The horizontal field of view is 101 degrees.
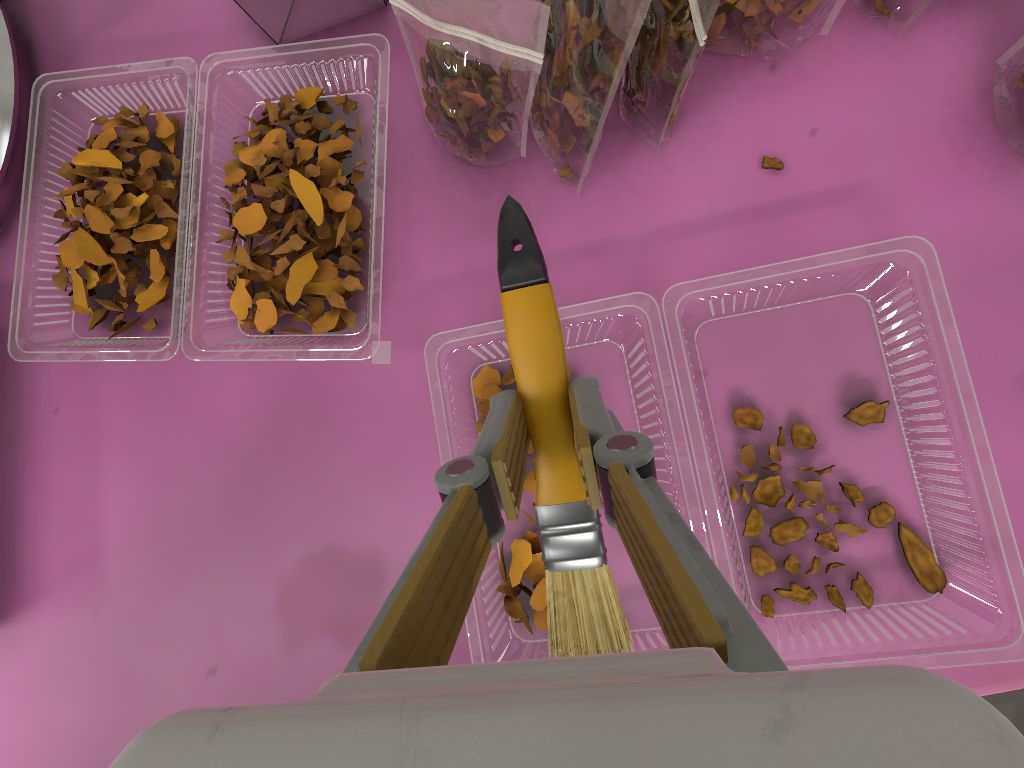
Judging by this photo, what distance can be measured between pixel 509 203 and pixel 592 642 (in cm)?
19.0

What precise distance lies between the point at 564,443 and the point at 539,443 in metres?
0.010

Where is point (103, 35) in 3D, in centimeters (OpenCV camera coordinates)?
(-32.3, -27.6, 33.5)

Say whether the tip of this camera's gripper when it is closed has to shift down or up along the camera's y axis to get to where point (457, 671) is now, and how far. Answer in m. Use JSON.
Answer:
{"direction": "down", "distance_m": 0.021}

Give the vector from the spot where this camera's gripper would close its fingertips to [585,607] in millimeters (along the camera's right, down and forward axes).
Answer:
(17, 78, 10)

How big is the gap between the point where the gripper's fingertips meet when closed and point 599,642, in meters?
0.096

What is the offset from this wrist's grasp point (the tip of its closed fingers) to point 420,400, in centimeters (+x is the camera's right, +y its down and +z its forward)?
(-7.4, -0.7, 10.6)

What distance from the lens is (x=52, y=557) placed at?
310 mm

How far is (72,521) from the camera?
12.17 inches

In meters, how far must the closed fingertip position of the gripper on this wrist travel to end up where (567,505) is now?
0.036

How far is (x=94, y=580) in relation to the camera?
0.995 feet

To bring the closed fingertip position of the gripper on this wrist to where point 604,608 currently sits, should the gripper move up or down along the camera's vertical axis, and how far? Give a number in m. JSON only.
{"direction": "down", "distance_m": 0.077}

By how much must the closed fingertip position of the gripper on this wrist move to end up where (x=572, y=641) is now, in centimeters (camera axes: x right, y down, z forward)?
(1.1, 9.3, 1.1)

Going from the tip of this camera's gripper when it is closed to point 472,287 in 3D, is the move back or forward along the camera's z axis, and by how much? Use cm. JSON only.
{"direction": "forward", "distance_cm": 10.6}

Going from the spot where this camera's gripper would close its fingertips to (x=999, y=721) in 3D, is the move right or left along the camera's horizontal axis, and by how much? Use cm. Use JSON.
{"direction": "right", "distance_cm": 2.7}

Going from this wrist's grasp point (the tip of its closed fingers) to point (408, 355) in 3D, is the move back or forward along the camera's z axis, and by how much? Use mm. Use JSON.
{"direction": "forward", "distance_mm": 110}

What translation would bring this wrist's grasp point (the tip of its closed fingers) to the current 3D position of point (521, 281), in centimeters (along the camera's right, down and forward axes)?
(-1.1, -6.0, 0.5)

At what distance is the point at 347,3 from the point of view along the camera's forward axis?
0.959ft

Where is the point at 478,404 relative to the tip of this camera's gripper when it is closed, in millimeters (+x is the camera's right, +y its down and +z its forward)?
(-35, -5, 92)
